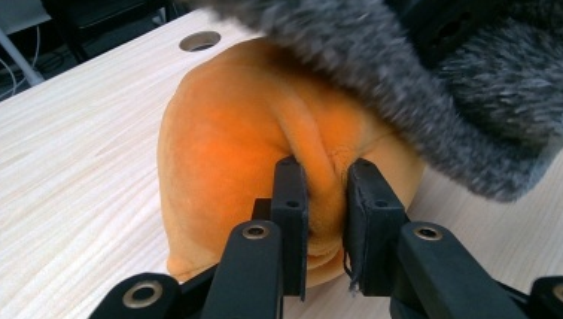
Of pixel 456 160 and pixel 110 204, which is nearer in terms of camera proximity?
pixel 456 160

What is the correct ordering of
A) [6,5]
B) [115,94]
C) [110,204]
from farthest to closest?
[6,5], [115,94], [110,204]

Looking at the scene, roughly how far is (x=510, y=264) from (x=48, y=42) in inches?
81.33

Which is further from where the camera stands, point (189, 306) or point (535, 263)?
point (535, 263)

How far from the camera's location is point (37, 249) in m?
0.211

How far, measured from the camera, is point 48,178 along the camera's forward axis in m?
0.257

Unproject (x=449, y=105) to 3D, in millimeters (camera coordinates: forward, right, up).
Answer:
(102, 54, 18)

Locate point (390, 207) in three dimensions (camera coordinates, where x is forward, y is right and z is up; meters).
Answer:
(0.074, 0.025, -0.011)

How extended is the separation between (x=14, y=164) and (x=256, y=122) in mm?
274

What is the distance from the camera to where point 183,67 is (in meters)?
0.349

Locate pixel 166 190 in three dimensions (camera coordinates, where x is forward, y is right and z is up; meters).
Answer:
(0.131, -0.046, -0.012)

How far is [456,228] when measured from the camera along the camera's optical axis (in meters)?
0.184

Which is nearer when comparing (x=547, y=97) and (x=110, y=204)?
(x=547, y=97)

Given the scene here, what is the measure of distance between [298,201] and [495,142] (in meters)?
0.082

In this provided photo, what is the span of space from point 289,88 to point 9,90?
1960mm

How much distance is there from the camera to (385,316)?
0.515 feet

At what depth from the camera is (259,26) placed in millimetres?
77

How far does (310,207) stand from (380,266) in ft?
0.092

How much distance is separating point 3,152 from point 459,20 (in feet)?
1.153

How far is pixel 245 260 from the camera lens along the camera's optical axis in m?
0.063

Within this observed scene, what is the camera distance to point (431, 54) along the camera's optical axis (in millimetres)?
100

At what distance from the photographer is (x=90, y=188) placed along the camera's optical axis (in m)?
0.243

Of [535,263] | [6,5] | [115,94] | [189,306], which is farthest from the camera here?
[6,5]
